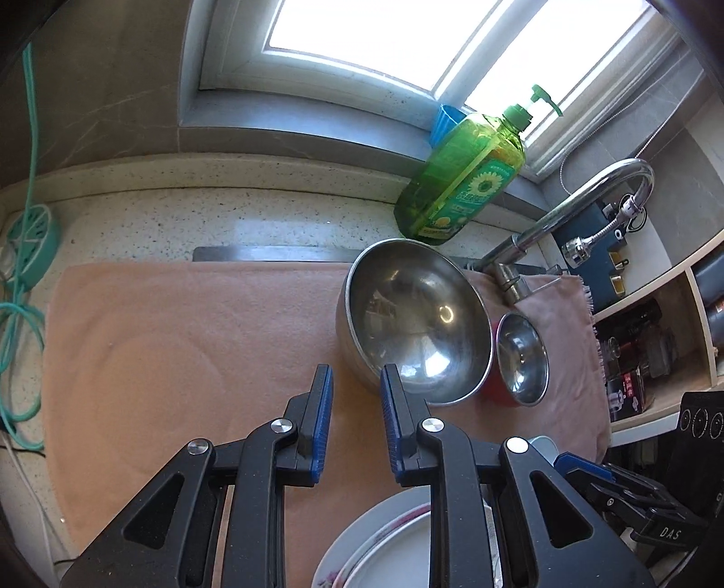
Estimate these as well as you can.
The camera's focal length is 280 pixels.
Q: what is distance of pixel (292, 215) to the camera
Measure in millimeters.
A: 333mm
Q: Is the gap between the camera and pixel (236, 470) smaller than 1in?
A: No
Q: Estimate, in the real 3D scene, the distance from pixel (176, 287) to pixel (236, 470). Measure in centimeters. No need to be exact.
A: 20cm
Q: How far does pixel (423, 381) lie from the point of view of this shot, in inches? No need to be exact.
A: 8in
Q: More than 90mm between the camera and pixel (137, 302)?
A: Yes
